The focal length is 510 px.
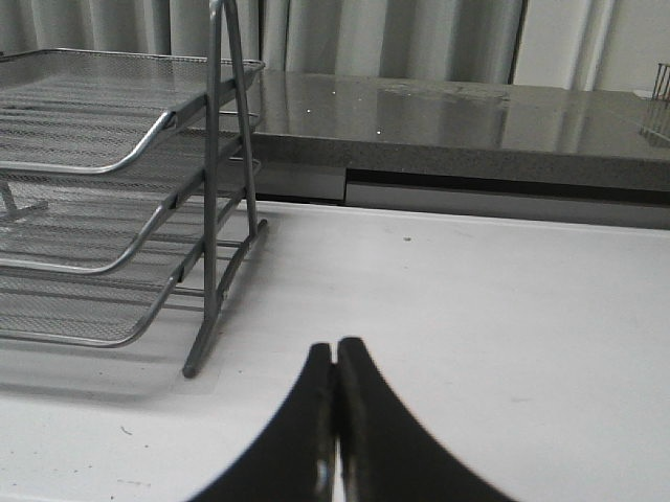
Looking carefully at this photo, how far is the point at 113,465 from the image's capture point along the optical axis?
31.3 cm

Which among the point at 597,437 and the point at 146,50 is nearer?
the point at 597,437

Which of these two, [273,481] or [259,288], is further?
[259,288]

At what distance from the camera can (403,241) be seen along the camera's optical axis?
616mm

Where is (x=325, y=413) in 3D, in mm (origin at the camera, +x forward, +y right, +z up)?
(82, -1, -28)

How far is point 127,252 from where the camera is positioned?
324 millimetres

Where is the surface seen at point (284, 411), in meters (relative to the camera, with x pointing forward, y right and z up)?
(0.083, -0.008, -0.028)

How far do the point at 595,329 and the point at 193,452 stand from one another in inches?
14.05

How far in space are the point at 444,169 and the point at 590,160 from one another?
0.575 feet

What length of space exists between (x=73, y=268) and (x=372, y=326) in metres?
0.24

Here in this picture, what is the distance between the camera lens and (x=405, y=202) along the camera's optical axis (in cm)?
69.8

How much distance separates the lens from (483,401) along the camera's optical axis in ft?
1.24

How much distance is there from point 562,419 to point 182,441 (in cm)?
25.9

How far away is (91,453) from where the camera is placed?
1.053ft

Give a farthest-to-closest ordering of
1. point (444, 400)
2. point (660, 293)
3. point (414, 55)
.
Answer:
point (414, 55) > point (660, 293) > point (444, 400)

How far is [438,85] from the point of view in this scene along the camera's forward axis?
1140mm

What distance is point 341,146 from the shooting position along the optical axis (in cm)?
66.7

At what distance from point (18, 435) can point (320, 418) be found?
333 millimetres

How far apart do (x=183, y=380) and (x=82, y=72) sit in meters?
0.41

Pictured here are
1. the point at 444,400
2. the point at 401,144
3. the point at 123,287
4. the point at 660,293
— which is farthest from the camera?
the point at 401,144

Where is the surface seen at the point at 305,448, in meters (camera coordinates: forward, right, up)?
(0.072, -0.004, -0.029)

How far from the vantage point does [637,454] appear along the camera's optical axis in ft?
1.11

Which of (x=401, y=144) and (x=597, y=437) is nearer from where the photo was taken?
(x=597, y=437)
